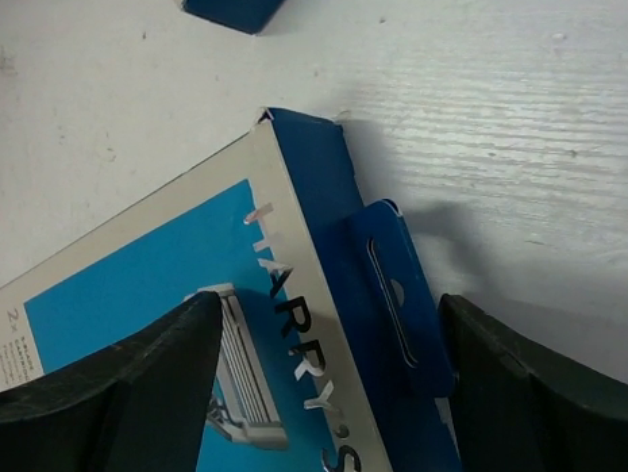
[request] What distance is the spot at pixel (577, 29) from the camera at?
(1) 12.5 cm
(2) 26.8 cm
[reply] 1
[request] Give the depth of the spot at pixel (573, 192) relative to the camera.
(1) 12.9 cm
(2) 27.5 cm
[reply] 1
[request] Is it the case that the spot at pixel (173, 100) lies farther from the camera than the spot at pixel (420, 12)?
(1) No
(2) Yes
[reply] 2
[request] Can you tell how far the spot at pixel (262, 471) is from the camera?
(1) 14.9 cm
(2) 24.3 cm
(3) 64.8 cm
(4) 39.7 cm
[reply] 1
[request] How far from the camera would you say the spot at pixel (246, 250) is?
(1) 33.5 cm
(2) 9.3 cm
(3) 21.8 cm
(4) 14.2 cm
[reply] 4
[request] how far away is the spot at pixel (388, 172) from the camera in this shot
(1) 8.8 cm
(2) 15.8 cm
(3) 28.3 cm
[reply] 2
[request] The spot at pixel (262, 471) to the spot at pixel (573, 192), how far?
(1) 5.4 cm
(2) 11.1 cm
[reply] 2
